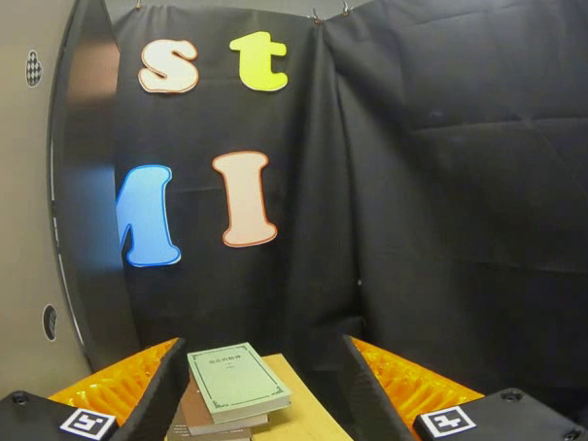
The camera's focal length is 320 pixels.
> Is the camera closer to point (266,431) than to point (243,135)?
yep
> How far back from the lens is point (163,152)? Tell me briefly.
Roughly 0.736 meters.
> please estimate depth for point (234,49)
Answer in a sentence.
Point (234,49) sits about 0.812 meters away.
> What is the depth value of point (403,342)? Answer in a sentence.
I'd say 0.718 meters.
